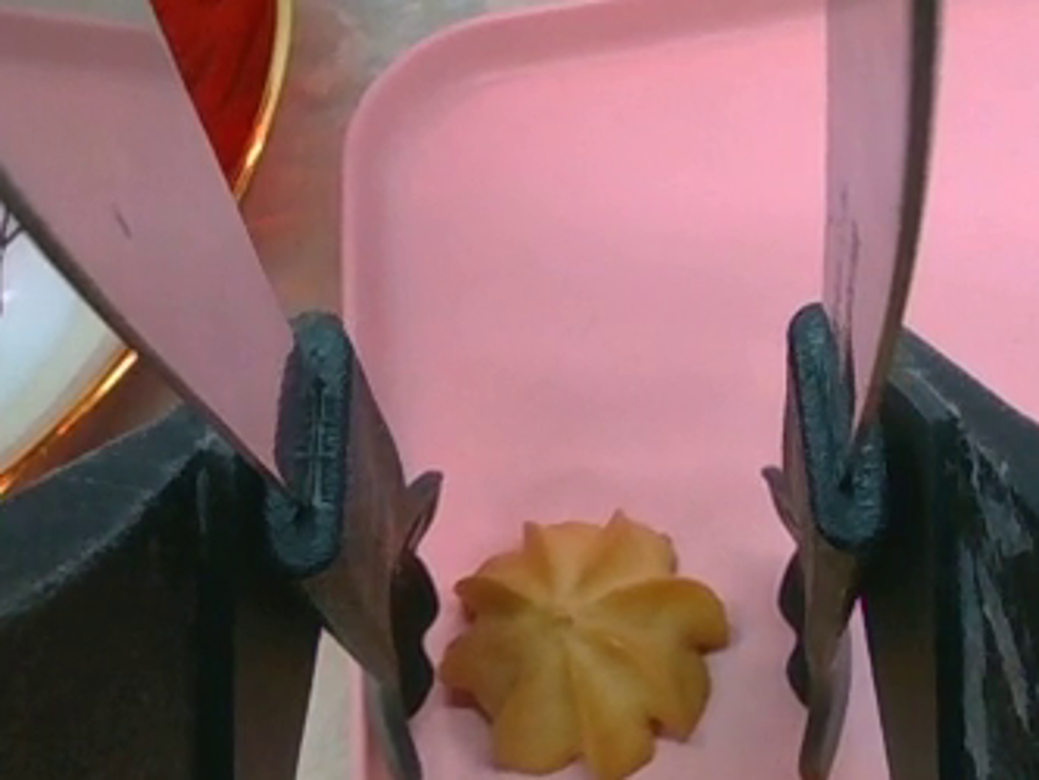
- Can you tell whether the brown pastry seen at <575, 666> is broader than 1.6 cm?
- Yes.
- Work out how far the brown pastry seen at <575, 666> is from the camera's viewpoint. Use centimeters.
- 21 cm.
